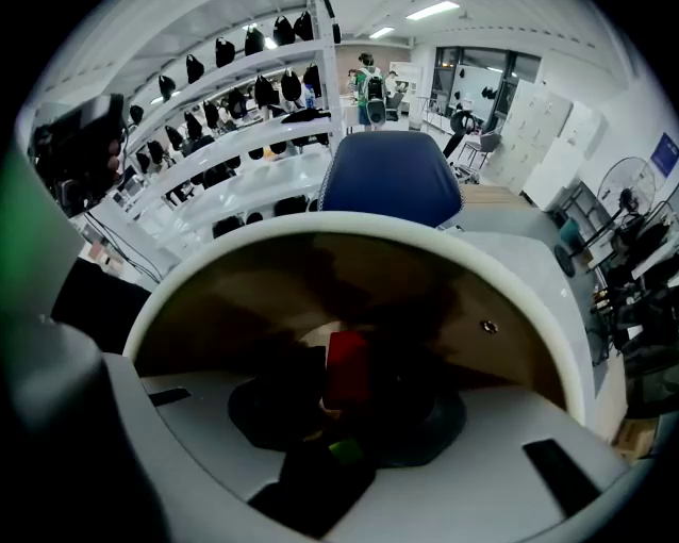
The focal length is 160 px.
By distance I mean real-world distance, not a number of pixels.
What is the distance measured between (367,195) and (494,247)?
13.87 inches

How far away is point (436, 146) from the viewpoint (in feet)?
1.164

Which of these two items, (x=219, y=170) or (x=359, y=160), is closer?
(x=359, y=160)

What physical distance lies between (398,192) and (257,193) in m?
1.081

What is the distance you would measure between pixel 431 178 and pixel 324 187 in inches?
12.68

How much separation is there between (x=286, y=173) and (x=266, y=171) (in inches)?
9.92

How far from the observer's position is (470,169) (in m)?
1.996

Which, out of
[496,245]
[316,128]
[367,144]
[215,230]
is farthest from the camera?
[215,230]

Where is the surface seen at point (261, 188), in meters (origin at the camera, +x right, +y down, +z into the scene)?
(-0.604, -0.629, 1.094)

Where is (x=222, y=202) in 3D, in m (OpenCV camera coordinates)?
(-0.968, -0.563, 1.117)

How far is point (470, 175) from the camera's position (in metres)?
1.856

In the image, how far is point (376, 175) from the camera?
1.342ft

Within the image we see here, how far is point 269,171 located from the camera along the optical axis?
122.4 centimetres

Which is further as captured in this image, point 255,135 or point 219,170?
point 219,170

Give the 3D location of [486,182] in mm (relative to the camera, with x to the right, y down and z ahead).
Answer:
(2430, -1488, 1857)

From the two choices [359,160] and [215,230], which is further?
[215,230]

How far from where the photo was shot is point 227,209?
1051 millimetres

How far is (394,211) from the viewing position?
476mm

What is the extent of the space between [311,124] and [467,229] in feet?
4.893

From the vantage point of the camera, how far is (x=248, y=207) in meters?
1.037

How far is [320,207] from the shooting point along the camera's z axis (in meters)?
0.439

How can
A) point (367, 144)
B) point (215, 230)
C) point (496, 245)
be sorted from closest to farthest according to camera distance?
point (496, 245) → point (367, 144) → point (215, 230)

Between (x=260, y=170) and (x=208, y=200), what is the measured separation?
56.6 centimetres
